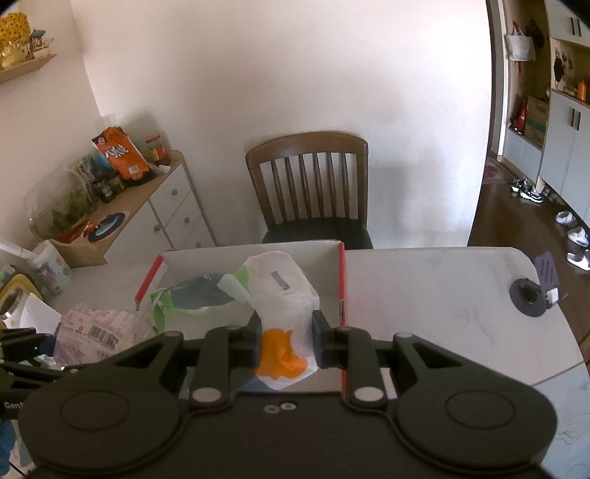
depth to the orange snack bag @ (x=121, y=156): 82.2 centimetres.
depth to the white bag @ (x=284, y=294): 13.4 centimetres.
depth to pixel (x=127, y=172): 87.1 centimetres.
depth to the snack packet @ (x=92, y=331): 17.0 centimetres.
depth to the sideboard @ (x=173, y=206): 98.2 centimetres.
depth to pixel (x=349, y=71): 78.3 centimetres.
